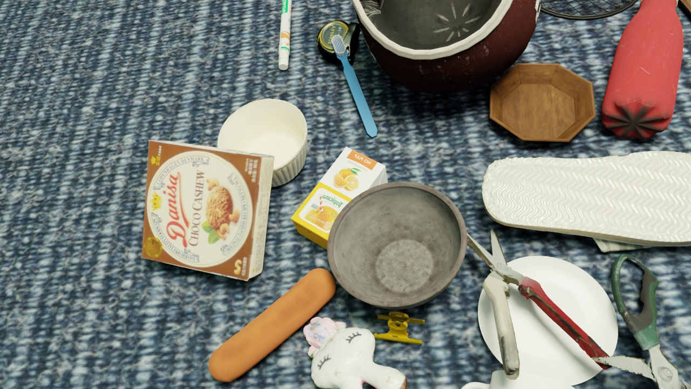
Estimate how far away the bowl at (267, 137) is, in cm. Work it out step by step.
Endpoints: (231, 114), (303, 166)
True span ~ 11.5 cm
Span in the image = sqrt((303 - 231)**2 + (166 - 114)**2) = 89 px
Focal length ~ 500 px
Distance = focal length * true span / span in the image = 500 * 11.5 / 89 = 64.6 cm
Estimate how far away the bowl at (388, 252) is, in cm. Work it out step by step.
Endpoints: (327, 245), (466, 245)
True span ~ 15.1 cm
Span in the image = 466 - 327 = 139 px
Distance = focal length * true span / span in the image = 500 * 15.1 / 139 = 54.3 cm
